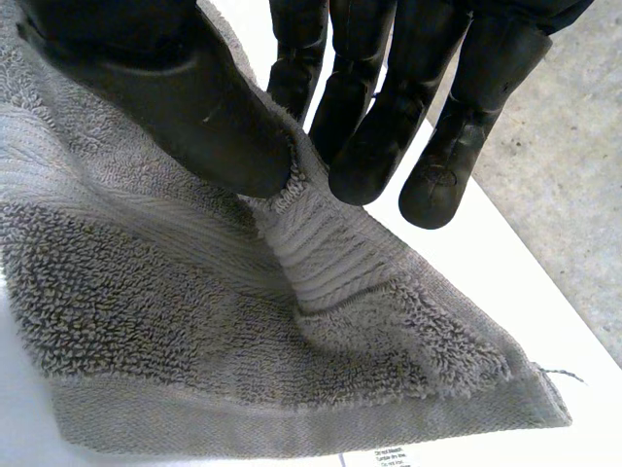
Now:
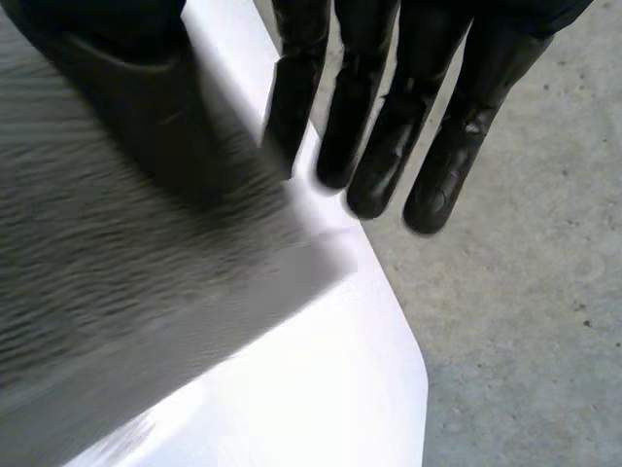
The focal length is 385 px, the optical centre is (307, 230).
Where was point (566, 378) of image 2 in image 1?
out of view
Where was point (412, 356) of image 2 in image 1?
out of view
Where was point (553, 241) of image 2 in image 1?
out of view
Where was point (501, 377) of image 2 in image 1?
out of view
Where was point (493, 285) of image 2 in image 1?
out of view
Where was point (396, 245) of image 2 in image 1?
[602, 306]
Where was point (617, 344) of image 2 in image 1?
out of view
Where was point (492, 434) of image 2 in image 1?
out of view
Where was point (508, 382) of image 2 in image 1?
out of view
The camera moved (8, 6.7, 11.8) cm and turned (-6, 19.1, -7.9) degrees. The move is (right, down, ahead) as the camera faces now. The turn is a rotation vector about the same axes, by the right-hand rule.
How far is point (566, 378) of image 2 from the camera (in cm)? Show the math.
Match in image 1: out of view, so can't triangulate
Estimated depth ~ 50.1 cm
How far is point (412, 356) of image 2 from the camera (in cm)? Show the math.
Match in image 1: out of view, so can't triangulate
Estimated depth ~ 50.7 cm
